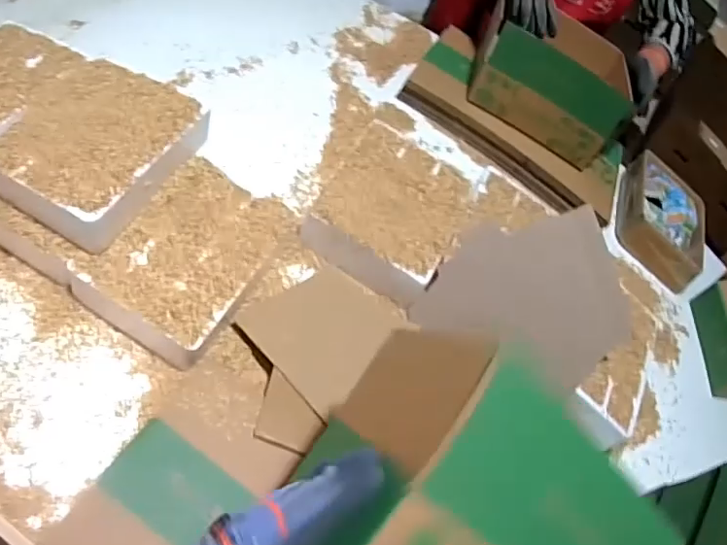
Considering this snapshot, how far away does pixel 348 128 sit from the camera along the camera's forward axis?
3.168 feet

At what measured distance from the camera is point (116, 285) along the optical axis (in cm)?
62.6

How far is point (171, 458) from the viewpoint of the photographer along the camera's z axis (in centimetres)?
56.3

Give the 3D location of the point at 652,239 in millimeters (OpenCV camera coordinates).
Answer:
(531, -80, 984)

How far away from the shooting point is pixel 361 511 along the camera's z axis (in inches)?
12.72

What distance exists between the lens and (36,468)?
1.817ft

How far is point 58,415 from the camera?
0.59 m

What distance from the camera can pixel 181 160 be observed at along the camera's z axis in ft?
2.29

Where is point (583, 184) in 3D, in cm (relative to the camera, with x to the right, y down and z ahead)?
(41.0, -16.6, 102.4)

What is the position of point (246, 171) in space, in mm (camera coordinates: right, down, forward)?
(-165, -149, 860)

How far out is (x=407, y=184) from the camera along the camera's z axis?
845 mm

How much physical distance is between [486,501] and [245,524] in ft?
0.48

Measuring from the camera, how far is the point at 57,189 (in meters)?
0.59

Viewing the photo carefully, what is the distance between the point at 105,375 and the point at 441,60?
2.680 ft

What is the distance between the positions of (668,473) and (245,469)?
68.7 cm
